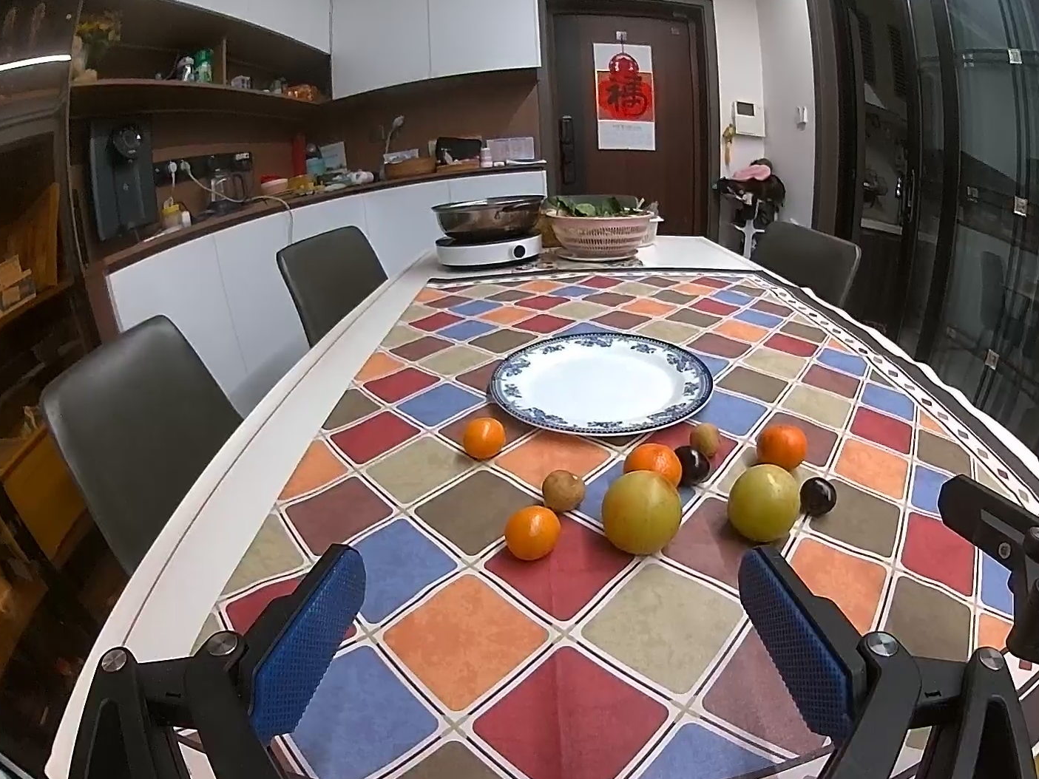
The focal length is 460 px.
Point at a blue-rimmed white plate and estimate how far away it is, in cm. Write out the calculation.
Pixel: (608, 382)
Endpoints: (490, 383), (712, 383)
Size in pixels = 712 − 490 = 222 px
Actual size ≈ 21.7 cm
Depth = focal length × actual size ÷ size in pixels = 460 × 21.7 ÷ 222 = 45.0 cm
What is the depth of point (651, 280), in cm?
81.6
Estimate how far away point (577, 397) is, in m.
0.433
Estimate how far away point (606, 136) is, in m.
2.185
